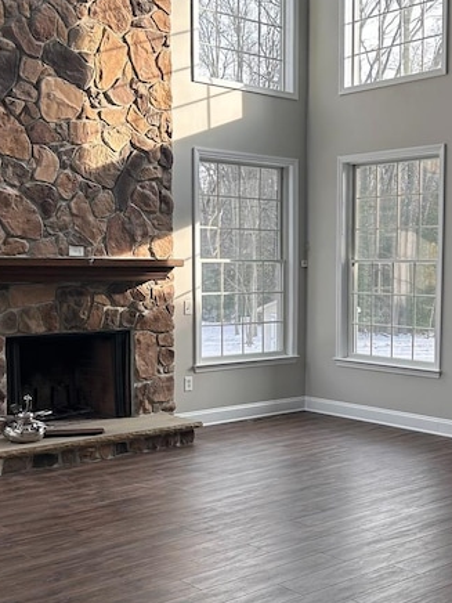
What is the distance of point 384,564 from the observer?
3.93 meters

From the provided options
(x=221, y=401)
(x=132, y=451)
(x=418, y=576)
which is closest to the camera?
(x=418, y=576)

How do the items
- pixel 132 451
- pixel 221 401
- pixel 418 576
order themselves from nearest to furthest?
pixel 418 576 < pixel 132 451 < pixel 221 401

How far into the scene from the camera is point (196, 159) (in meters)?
7.27

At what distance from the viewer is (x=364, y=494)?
5148 millimetres

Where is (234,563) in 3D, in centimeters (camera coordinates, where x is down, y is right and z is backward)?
(120, 4, -400)

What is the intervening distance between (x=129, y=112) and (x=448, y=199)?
2.55 metres

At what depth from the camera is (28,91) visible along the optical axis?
6.31m

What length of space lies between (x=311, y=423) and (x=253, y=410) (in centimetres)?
57

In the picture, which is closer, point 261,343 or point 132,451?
point 132,451

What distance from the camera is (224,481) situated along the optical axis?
18.1 ft

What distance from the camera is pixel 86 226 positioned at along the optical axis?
6613 mm

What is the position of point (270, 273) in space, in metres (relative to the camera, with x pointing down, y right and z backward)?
(-0.25, 0.40, -7.92)

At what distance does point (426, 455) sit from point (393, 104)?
293 centimetres

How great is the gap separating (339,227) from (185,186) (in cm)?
146

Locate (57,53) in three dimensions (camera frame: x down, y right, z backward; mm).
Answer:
(-1775, -1200, -6446)

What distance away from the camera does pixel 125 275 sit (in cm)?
659

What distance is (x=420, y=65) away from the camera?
7.03m

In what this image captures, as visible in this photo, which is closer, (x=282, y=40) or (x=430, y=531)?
(x=430, y=531)

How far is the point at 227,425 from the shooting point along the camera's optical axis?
743cm

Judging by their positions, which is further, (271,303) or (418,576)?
(271,303)

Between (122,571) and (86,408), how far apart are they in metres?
3.12

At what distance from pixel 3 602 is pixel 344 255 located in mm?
4858
